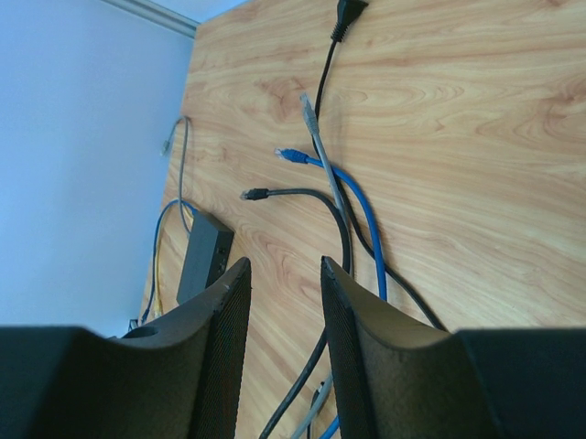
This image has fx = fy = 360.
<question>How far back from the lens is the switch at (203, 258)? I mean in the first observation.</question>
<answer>523mm.</answer>
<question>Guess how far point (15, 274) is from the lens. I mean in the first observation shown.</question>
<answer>748mm.</answer>
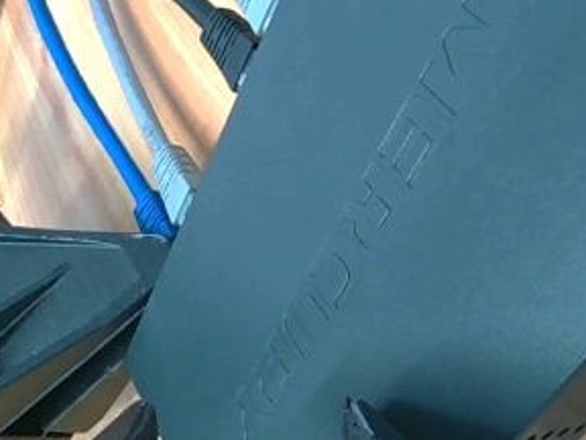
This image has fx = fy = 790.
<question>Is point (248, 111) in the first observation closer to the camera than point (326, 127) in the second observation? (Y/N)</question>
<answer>N.</answer>
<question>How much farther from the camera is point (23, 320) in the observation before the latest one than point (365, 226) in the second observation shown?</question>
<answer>630mm.</answer>
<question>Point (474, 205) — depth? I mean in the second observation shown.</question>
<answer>130mm.</answer>
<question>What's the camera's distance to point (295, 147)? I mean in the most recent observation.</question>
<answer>166mm.</answer>
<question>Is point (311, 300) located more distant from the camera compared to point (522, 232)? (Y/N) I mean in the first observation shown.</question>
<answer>Y.</answer>
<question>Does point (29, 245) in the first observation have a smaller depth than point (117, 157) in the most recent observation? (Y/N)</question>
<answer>N.</answer>
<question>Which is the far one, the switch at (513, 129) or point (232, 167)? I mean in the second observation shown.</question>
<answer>Point (232, 167).</answer>
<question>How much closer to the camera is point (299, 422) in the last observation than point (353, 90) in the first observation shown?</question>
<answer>179mm.</answer>
